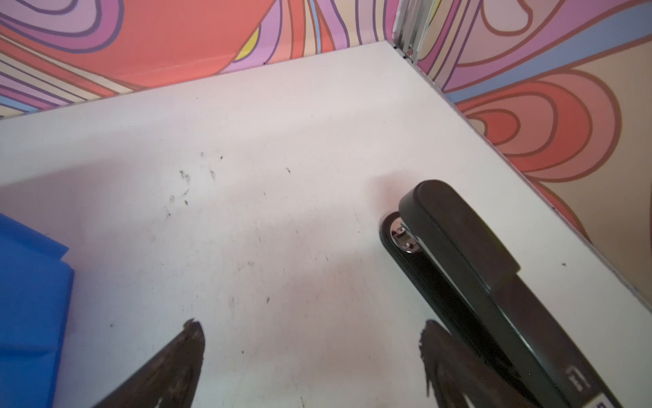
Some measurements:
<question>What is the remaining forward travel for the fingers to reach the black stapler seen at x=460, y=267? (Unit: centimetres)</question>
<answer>3.3</answer>
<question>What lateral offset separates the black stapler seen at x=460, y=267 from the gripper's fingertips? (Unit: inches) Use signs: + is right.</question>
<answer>3.2</answer>
